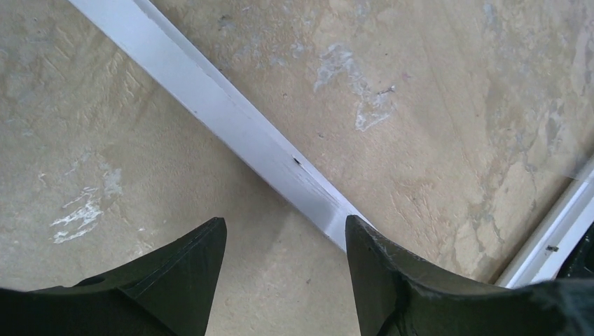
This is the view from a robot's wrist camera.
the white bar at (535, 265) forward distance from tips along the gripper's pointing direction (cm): 1.9
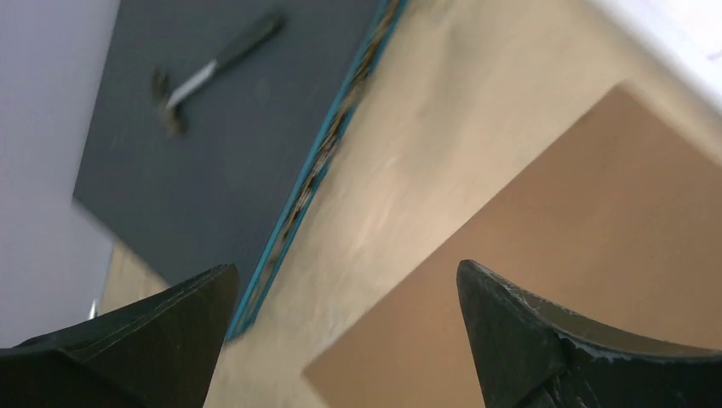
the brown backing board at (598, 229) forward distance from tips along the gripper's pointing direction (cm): 9.3
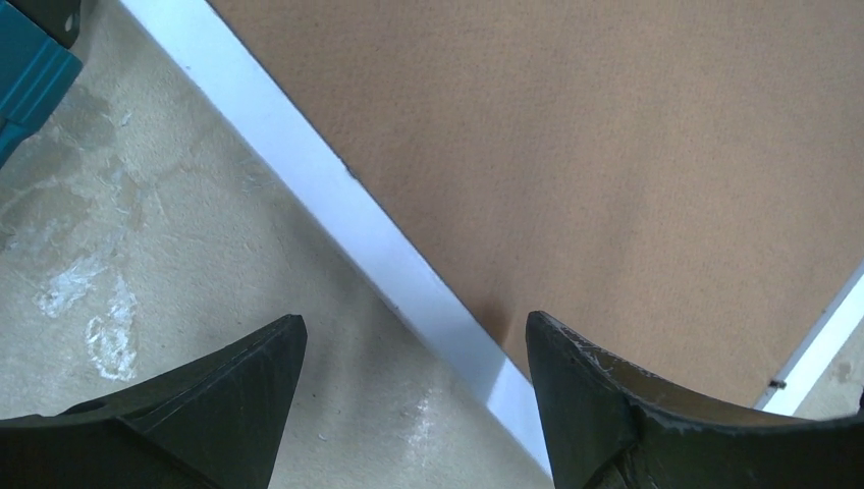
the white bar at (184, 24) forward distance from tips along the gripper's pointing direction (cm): 5.4
